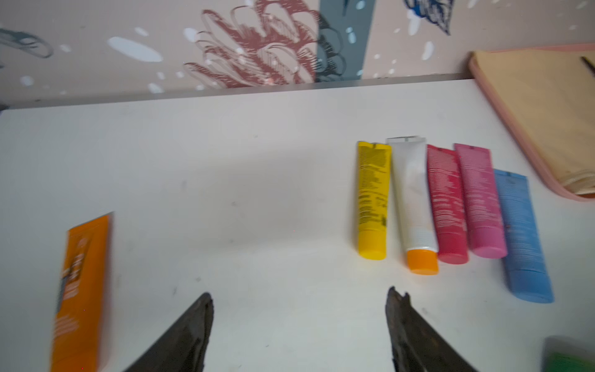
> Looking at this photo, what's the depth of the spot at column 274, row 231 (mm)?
252 millimetres, roughly.
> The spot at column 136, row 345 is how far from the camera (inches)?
Close to 8 inches.
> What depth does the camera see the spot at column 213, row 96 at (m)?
0.33 metres.
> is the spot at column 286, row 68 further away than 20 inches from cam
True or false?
False
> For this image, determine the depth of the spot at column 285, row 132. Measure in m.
Maybe 0.31 metres.
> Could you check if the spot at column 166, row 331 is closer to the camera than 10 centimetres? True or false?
True
